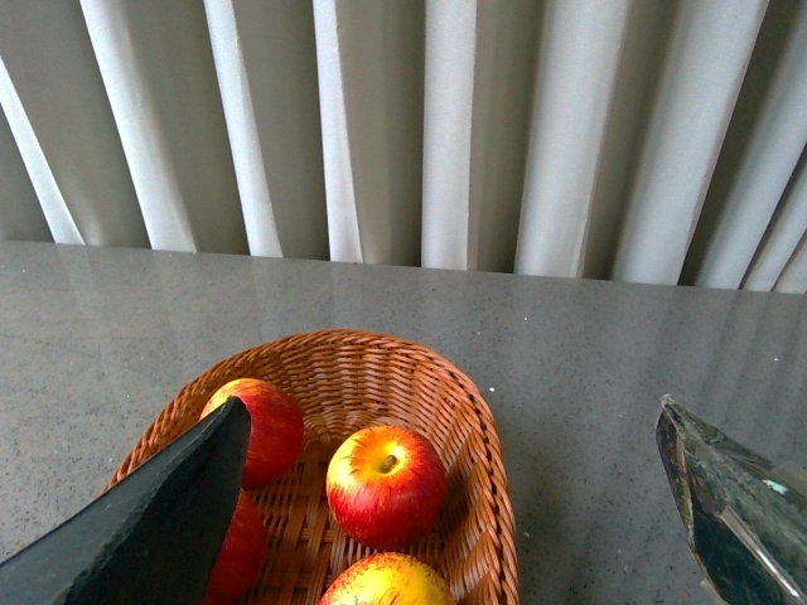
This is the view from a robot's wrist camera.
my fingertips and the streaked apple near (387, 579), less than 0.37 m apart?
yep

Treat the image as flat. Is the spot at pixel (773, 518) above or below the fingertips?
In the image, the spot at pixel (773, 518) is below the fingertips.

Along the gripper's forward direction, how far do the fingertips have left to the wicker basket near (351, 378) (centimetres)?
26.9 cm ahead.

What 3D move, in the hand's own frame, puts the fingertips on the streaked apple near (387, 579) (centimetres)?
It's 1.6 cm to the left, 15.1 cm down and 5.9 cm forward in the gripper's frame.

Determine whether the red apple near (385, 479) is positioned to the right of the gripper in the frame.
nope

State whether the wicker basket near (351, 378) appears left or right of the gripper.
Left, I think.

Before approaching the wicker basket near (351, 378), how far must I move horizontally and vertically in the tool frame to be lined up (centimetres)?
To center the wicker basket near (351, 378) on the tool axis, the gripper moves 5.3 cm to the left and 19.9 cm down.

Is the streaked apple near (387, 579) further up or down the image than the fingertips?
The streaked apple near (387, 579) is further down in the image.

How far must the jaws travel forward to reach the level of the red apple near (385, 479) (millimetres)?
About 123 mm.

